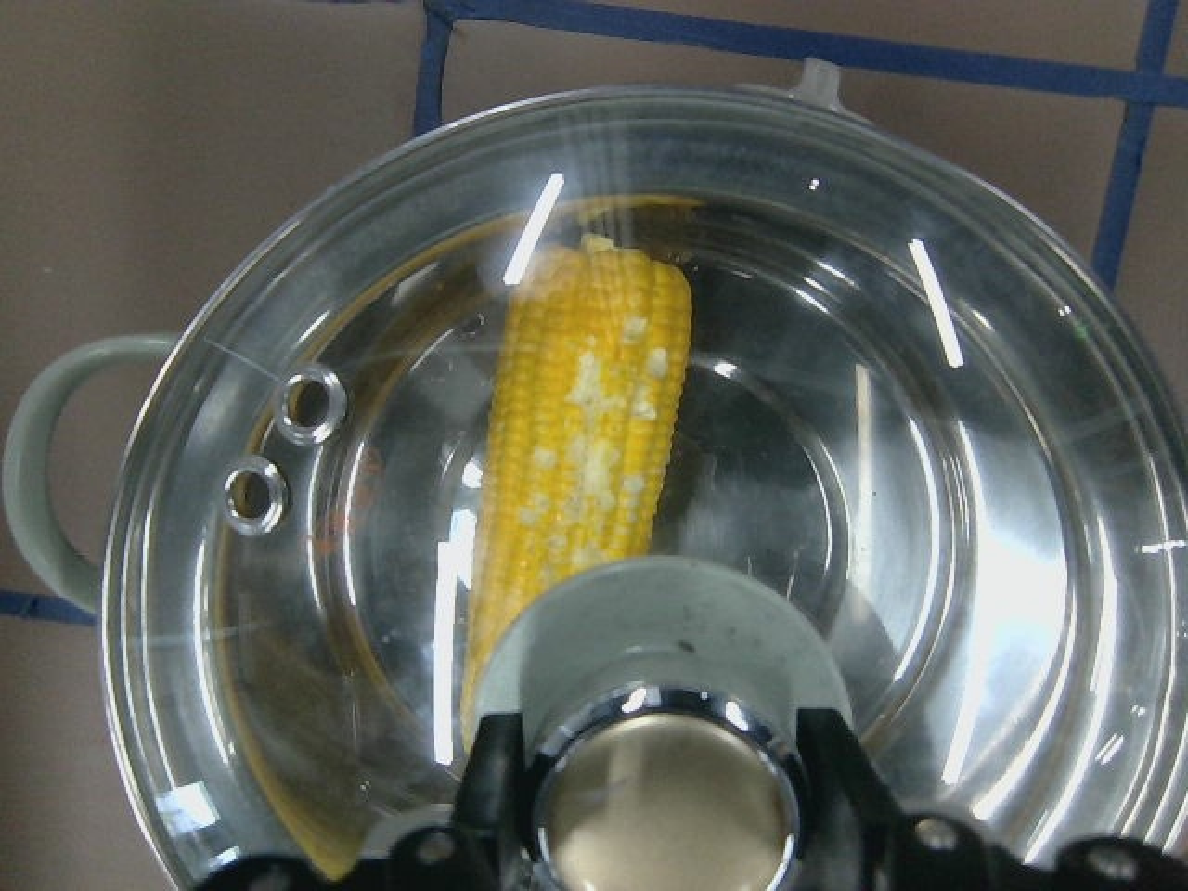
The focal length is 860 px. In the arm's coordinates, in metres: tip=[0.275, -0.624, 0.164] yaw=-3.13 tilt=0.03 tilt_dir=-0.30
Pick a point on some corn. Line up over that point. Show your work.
Corn: at (596, 342)
Spot straight below the gripper: (662, 758)
Gap right in the image ≈ -0.012 m
Gap up in the image ≈ 0.078 m
Image right, in the arm's axes = (cos(yaw), sin(yaw)) = (cos(-3.13), sin(-3.13)) = (-1.000, -0.012)
Image up, in the arm's axes = (-sin(yaw), cos(yaw)) = (0.012, -1.000)
Move = gap right × image right + gap up × image up = -0.012 × (-1.000, -0.012) + 0.078 × (0.012, -1.000) = (0.013, -0.078) m
Target = tip + move = (0.275, -0.624) + (0.013, -0.078) = (0.288, -0.702) m
Length of the move = √(0.013² + (-0.078)²) = 0.079 m
Lined up already (within 0.02 m)? 0.079 ≥ 0.02, so no
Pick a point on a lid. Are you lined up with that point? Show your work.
Lid: at (925, 440)
Spot straight below the gripper: (662, 758)
Gap right in the image ≈ 0.081 m
Gap up in the image ≈ 0.049 m
Image right, in the arm's axes = (cos(yaw), sin(yaw)) = (cos(-3.13), sin(-3.13)) = (-1.000, -0.012)
Image up, in the arm's axes = (-sin(yaw), cos(yaw)) = (0.012, -1.000)
Move = gap right × image right + gap up × image up = 0.081 × (-1.000, -0.012) + 0.049 × (0.012, -1.000) = (-0.080, -0.050) m
Target = tip + move = (0.275, -0.624) + (-0.080, -0.050) = (0.195, -0.674) m
Length of the move = √((-0.080)² + (-0.050)²) = 0.094 m
Lined up (within 0.02 m)? 0.094 ≥ 0.02, so no
